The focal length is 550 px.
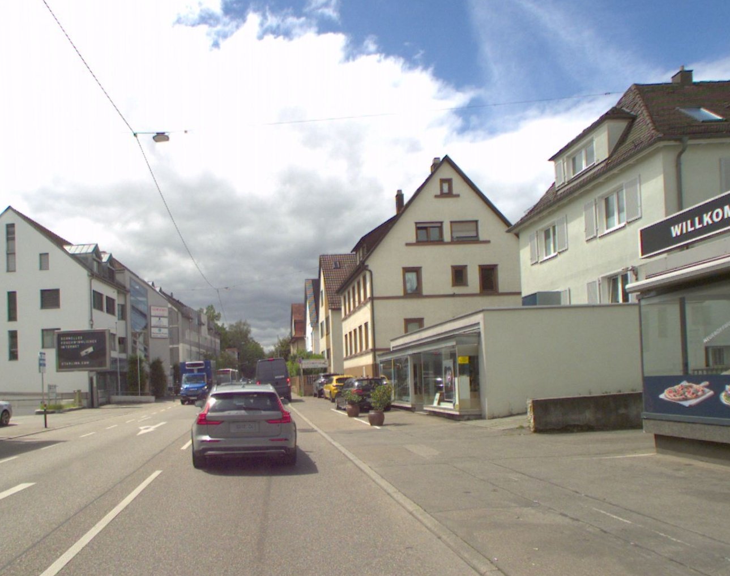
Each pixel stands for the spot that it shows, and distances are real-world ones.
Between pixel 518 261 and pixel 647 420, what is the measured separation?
2428 centimetres

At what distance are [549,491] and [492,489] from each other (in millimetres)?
618

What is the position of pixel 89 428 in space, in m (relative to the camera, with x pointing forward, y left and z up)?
(18.32, 10.21, -5.01)

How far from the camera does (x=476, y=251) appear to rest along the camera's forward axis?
3347cm

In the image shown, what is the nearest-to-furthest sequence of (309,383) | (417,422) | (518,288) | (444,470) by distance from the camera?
(444,470) → (417,422) → (518,288) → (309,383)

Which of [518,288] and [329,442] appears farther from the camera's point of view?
[518,288]

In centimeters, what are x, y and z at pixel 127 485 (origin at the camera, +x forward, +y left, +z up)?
(718, 345, -281)

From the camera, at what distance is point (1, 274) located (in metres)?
40.5

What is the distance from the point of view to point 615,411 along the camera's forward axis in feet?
45.4

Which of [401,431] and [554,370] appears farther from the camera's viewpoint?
[554,370]

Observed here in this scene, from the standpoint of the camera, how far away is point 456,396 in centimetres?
1667

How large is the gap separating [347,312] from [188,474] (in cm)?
3118

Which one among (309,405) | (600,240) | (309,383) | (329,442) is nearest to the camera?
(329,442)

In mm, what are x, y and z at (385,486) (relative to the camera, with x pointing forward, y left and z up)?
(7497, -248, -2697)

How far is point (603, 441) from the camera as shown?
455 inches

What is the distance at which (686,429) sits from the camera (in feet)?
30.3

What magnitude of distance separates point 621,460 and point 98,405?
33.5m

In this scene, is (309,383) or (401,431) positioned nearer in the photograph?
(401,431)

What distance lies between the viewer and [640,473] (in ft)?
26.9

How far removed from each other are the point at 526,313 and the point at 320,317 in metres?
39.5

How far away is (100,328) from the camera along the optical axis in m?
43.3

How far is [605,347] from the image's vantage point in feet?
56.2

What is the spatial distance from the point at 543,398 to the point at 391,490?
736cm
